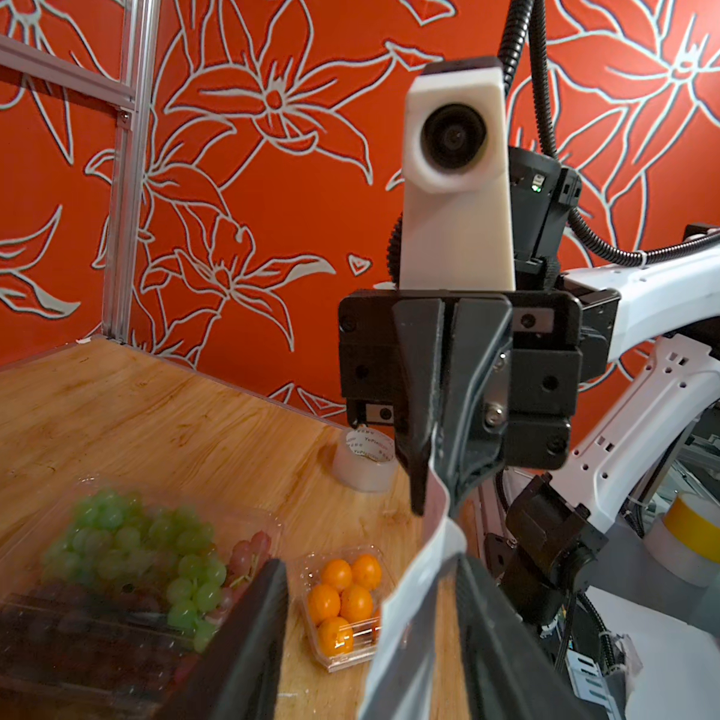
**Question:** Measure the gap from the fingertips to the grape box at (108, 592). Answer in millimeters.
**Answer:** Roughly 289 mm.

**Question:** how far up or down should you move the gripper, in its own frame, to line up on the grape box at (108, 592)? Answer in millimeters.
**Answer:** Down 188 mm.

